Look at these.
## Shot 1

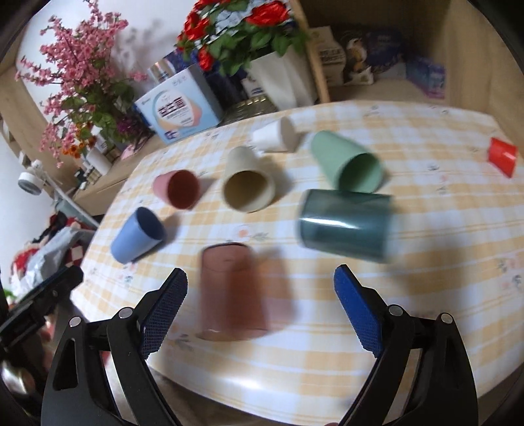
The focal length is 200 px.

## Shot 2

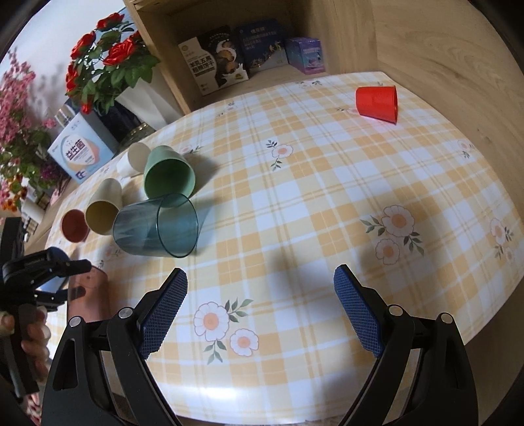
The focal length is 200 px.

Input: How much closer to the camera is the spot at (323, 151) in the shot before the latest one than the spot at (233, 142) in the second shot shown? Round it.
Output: 7cm.
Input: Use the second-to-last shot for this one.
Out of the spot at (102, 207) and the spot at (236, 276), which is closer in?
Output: The spot at (236, 276).
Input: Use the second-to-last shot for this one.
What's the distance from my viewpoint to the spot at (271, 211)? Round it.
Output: ~29cm.
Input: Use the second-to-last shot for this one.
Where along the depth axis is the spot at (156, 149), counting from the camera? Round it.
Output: ~77cm.
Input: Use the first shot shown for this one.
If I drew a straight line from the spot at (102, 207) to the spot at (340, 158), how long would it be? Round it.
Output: ~152cm.
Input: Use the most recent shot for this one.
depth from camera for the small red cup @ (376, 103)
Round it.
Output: ~24cm.
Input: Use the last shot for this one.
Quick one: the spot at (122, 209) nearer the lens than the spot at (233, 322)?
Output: No.
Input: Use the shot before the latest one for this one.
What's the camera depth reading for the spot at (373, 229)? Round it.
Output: ~15cm.
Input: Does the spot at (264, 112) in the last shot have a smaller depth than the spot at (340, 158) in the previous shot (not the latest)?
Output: No.
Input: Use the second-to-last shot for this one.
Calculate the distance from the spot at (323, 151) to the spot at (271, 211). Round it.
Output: ~11cm.
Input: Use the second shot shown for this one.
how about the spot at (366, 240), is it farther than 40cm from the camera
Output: No.
